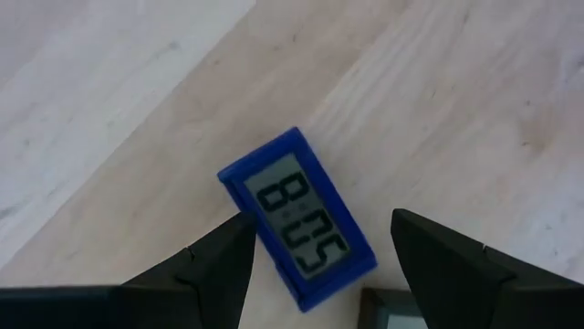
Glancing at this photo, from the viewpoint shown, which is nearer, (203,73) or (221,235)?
(221,235)

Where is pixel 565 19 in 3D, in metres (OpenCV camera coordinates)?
(0.123, -0.067, 0.133)

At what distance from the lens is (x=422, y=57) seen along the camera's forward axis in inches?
4.98

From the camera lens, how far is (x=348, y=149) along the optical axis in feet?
0.41

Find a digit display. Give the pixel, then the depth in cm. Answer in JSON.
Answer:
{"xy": [298, 217], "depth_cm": 11.2}

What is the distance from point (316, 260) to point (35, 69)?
0.13 meters

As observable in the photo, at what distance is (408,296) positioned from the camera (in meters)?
0.12

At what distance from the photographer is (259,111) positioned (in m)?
0.12

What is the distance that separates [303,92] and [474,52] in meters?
0.08

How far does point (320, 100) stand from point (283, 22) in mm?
35

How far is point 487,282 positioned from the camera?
60 mm

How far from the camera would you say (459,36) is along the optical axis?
0.13 metres

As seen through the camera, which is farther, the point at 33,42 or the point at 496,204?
the point at 496,204

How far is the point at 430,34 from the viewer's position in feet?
0.41

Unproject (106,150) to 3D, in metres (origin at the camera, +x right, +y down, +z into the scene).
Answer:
(-0.073, -0.007, 0.113)

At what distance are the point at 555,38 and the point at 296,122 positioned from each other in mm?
125

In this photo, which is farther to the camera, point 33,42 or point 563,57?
point 563,57

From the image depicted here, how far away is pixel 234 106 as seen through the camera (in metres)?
0.12
